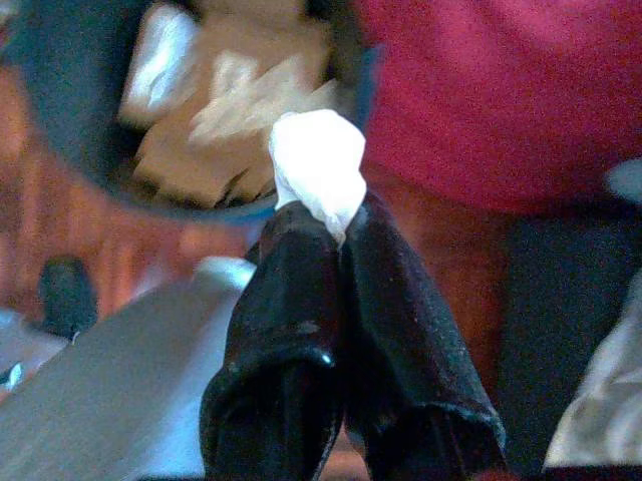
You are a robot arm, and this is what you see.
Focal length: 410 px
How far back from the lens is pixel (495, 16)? around 26.7 cm
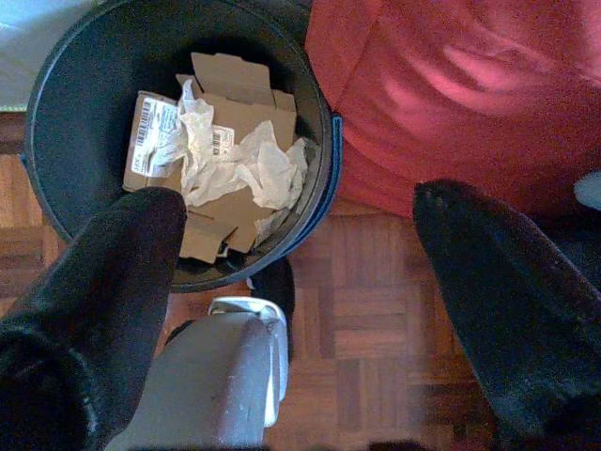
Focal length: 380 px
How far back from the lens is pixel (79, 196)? around 41.6 cm
